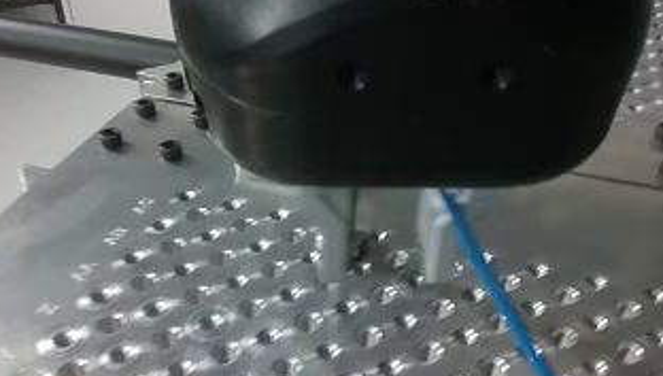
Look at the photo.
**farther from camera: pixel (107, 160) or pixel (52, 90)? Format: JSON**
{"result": "pixel (52, 90)"}

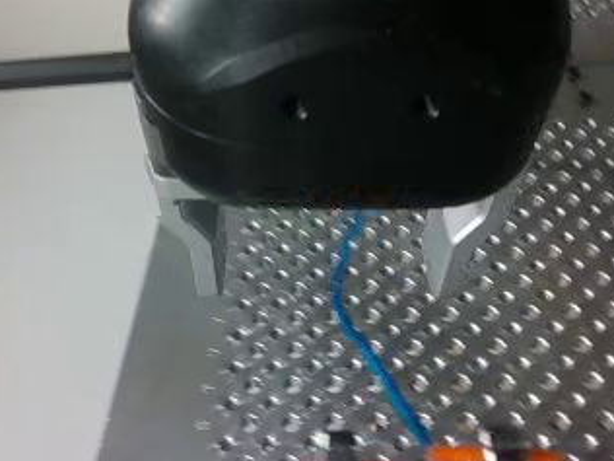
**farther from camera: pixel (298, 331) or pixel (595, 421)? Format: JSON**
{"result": "pixel (298, 331)"}

